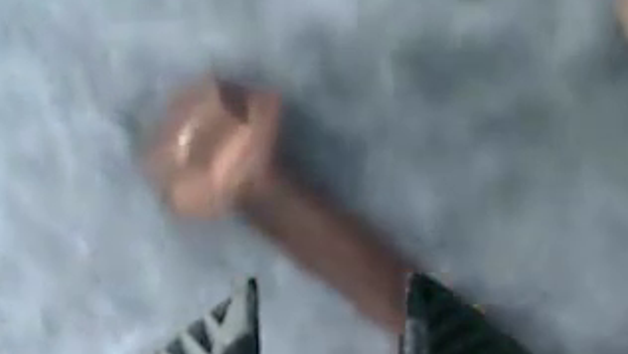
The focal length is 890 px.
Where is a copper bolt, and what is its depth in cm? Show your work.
Position in the image: (261, 195)
Endpoints: (164, 118), (404, 255)
Size in the image = √((404 - 164)² + (255 - 118)²) = 276 px
Physical size ≈ 3.8 cm
Distance = focal length × physical size / size in the image = 890 × 3.8 / 276 = 12.3 cm
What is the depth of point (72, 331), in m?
0.14
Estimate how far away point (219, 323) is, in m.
0.12
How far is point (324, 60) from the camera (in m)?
0.11
